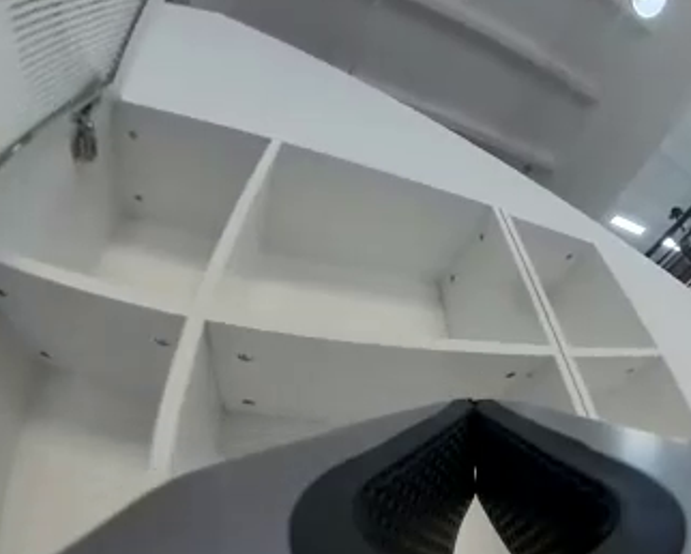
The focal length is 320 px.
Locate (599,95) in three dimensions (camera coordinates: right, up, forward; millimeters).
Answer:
(2982, 2293, 2764)

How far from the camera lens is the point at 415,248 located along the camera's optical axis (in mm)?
632

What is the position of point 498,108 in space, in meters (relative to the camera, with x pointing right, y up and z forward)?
(1.776, 2.113, 3.352)

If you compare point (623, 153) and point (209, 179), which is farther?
point (623, 153)

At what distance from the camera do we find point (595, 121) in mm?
2956

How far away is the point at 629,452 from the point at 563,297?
756 millimetres

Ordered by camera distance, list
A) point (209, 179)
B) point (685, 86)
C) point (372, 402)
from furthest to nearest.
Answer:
point (685, 86) > point (209, 179) > point (372, 402)

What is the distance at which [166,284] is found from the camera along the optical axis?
569mm

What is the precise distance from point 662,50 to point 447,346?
466.0 cm

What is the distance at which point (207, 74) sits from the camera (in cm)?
116.3

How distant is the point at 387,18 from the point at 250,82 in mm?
2649

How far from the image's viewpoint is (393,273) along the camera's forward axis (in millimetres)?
690

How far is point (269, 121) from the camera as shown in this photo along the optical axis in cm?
105.6

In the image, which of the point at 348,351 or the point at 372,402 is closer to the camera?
the point at 348,351

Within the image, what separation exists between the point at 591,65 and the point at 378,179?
13.567 feet

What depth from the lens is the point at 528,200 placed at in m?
1.216

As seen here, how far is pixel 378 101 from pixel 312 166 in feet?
3.752

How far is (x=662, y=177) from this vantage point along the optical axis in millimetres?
2935

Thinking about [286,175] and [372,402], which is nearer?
[372,402]

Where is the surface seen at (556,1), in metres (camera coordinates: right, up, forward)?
(2.007, 3.021, 2.230)

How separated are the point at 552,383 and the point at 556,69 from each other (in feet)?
13.582

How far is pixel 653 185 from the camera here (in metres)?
3.067

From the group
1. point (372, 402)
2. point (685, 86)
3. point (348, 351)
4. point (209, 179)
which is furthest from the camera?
point (685, 86)
